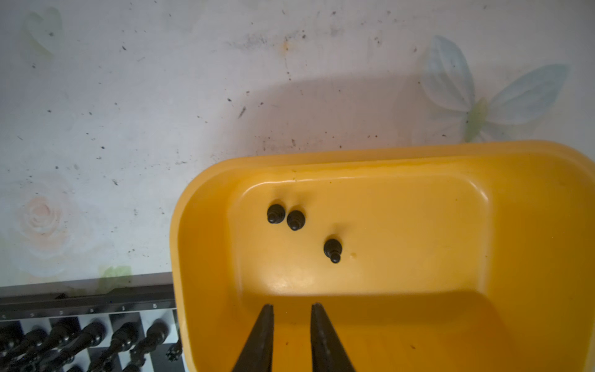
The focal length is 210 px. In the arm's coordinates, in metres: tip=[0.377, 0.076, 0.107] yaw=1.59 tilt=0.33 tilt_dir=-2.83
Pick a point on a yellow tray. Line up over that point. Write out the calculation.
Yellow tray: pixel (459, 285)
Going straight down, the gripper lands at: (300, 241)
Gap right in the image ~ 0.138 m
Gap up in the image ~ -0.034 m
Image right, in the arm's axes = (cos(yaw), sin(yaw)) = (cos(1.59), sin(1.59)) = (-0.019, 1.000)
Image up, in the arm's axes = (-sin(yaw), cos(yaw)) = (-1.000, -0.019)
Move = gap right * image right + gap up * image up = 0.138 * (-0.019, 1.000) + (-0.034) * (-1.000, -0.019) = (0.031, 0.139) m
New position = tip + move = (0.377, 0.076) + (0.031, 0.139) = (0.408, 0.215) m
Length of the move = sqrt(0.031**2 + 0.139**2) = 0.142 m
Lined up to begin with (within 0.02 m)? 0.142 >= 0.02, so no
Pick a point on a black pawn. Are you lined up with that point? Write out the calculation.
Black pawn: pixel (125, 336)
Going straight down, the gripper lands at: (300, 241)
Gap right in the image ~ -0.158 m
Gap up in the image ~ -0.081 m
Image right, in the arm's axes = (cos(yaw), sin(yaw)) = (cos(1.59), sin(1.59)) = (-0.019, 1.000)
Image up, in the arm's axes = (-sin(yaw), cos(yaw)) = (-1.000, -0.019)
Move = gap right * image right + gap up * image up = -0.158 * (-0.019, 1.000) + (-0.081) * (-1.000, -0.019) = (0.084, -0.156) m
New position = tip + move = (0.377, 0.076) + (0.084, -0.156) = (0.461, -0.080) m
Length of the move = sqrt(0.084**2 + (-0.156)**2) = 0.177 m
Lined up (within 0.02 m)? 0.177 >= 0.02, so no
